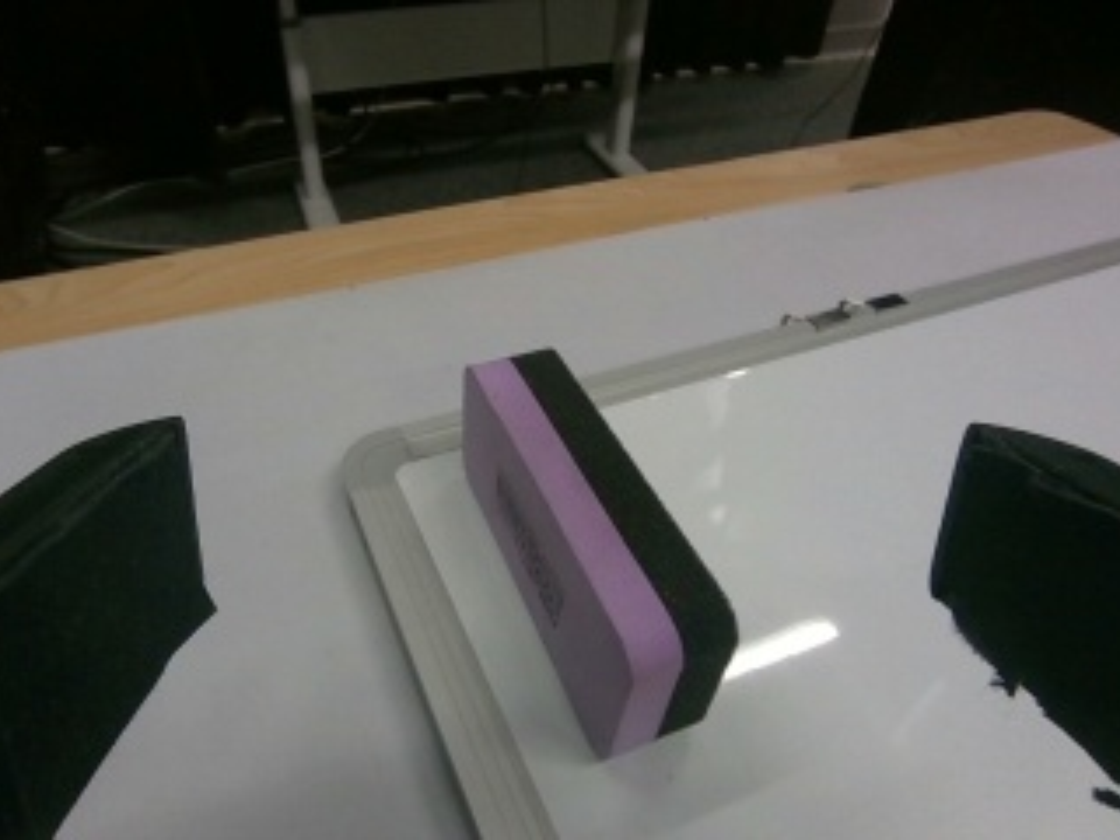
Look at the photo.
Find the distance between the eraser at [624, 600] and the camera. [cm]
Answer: 16.5 cm
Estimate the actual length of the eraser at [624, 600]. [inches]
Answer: 4.2 in
